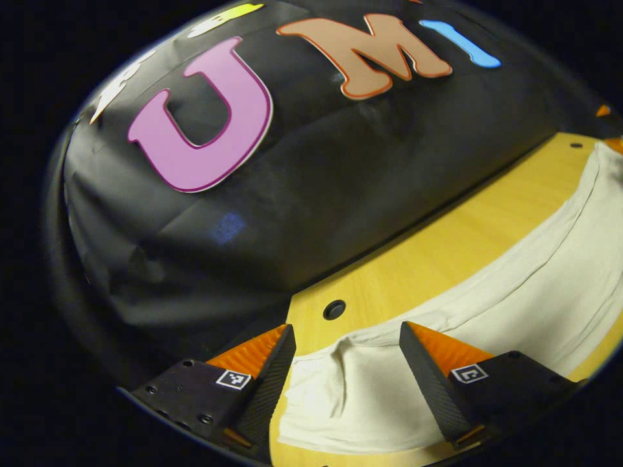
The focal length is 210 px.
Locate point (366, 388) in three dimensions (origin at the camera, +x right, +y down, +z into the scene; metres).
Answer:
(0.056, 0.216, 0.179)

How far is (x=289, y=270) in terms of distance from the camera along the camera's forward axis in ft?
1.475

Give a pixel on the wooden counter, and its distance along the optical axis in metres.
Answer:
(450, 246), 0.308 metres

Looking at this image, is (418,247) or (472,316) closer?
(472,316)

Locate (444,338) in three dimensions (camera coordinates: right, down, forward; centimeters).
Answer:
(7.9, 7.5, 9.2)

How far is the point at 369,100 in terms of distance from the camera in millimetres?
290

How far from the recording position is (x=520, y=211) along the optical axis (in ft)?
0.747

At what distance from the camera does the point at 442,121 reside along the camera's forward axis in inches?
11.93

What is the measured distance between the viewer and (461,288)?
214 millimetres

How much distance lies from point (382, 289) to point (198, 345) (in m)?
0.564

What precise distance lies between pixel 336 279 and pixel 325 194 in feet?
0.721

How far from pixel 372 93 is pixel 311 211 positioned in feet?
0.923

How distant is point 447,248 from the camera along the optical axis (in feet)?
1.009

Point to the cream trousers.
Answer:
[540, 292]

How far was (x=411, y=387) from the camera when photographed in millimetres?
147

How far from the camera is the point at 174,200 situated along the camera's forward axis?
0.344 m

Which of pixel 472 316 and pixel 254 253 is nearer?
pixel 472 316

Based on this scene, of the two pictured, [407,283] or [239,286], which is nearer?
[407,283]

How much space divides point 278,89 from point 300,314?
0.512 metres
